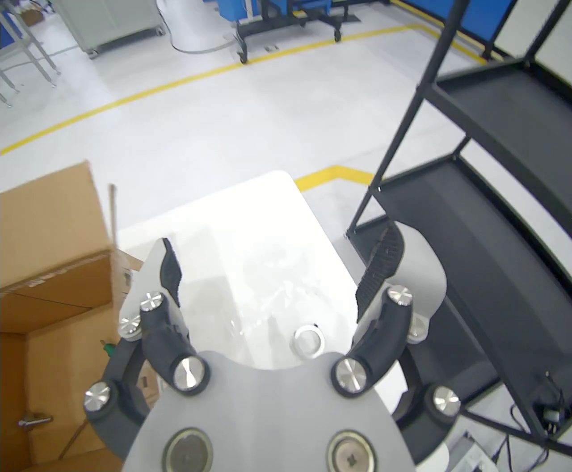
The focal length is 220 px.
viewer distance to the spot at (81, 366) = 33 centimetres
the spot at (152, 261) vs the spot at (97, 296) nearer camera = the spot at (152, 261)
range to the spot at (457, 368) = 76 centimetres
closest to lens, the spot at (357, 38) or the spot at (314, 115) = the spot at (314, 115)
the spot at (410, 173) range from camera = 72 centimetres
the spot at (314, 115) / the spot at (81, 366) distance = 174 centimetres
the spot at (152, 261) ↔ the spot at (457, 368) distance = 113 centimetres
